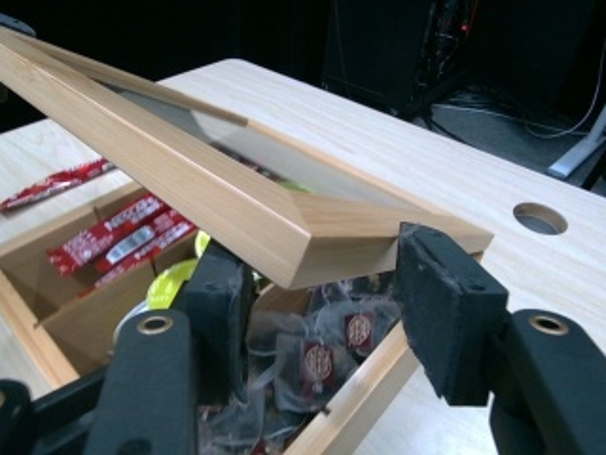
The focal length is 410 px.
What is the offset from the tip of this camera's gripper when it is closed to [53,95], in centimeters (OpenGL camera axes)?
(-9.3, 5.3, -3.0)

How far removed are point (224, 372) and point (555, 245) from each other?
1.316ft

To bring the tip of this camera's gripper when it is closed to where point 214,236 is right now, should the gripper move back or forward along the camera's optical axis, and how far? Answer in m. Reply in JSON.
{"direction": "back", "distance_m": 0.024}

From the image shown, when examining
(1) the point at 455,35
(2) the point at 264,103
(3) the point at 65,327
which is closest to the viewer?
(3) the point at 65,327

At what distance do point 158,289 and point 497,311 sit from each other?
19.2 centimetres

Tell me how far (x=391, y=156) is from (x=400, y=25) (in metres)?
1.331

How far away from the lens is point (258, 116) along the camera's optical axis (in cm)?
55.4

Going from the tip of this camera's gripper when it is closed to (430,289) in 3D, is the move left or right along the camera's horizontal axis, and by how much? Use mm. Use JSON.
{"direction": "right", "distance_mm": 20}

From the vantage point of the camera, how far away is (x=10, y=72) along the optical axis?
156 mm

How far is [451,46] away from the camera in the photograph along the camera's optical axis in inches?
77.77

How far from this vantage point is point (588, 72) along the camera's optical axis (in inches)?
71.36

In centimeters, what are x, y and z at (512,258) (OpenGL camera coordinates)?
(18.5, -2.8, -37.1)

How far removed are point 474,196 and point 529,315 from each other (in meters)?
0.402

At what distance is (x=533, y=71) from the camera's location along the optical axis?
1713 mm

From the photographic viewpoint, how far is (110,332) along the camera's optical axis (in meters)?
0.239

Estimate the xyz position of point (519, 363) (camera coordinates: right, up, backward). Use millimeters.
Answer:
(32, -20, -62)

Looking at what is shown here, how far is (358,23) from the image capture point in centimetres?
164.3

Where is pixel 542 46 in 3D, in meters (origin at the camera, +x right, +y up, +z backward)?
(0.934, 0.707, -1.628)

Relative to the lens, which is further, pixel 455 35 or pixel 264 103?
pixel 455 35

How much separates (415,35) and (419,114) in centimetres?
43.0

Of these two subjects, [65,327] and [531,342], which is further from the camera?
[65,327]

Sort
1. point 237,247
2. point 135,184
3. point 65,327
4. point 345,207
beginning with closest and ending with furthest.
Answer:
point 237,247 < point 345,207 < point 65,327 < point 135,184

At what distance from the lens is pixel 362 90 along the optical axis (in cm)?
181.1

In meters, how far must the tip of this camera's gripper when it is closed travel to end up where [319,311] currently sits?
0.150

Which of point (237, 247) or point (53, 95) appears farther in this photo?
point (53, 95)

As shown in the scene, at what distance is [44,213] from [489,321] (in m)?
0.428

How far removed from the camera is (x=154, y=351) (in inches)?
2.36
